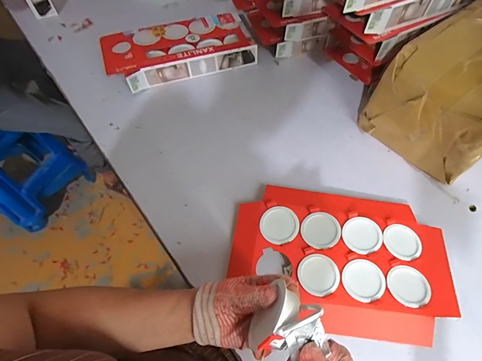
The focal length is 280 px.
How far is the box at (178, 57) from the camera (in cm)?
78.4
